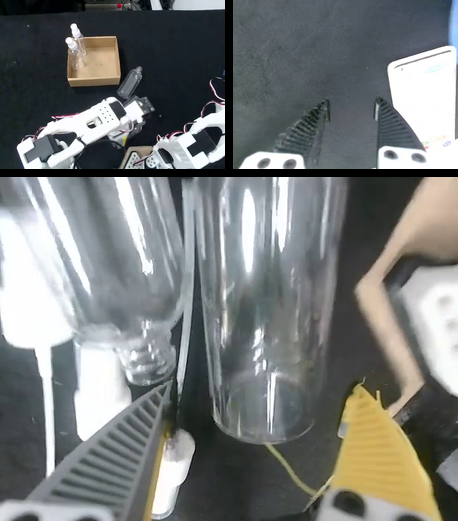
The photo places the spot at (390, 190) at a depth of 13 centimeters.
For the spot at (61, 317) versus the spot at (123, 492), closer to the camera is the spot at (123, 492).
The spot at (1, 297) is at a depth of 13 centimeters.
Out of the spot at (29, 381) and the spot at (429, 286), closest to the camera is the spot at (429, 286).
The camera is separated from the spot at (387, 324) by 15 centimeters.
